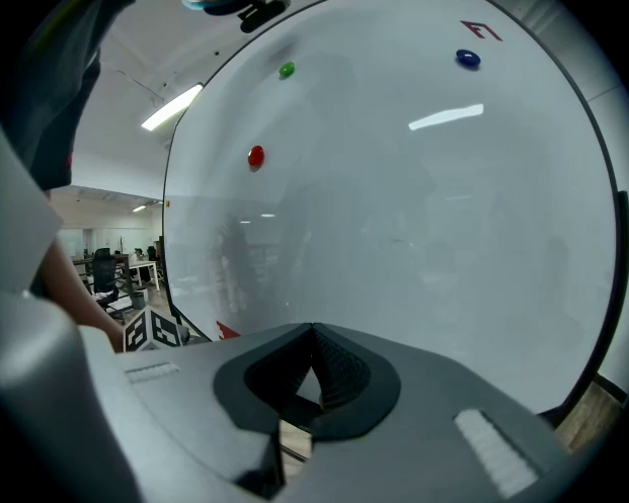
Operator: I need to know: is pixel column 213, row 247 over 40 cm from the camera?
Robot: no
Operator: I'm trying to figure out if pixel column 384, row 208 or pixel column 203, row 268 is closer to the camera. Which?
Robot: pixel column 384, row 208
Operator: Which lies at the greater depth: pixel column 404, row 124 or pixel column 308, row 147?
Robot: pixel column 308, row 147
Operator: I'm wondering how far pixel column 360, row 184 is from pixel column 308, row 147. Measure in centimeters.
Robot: 7.7 cm
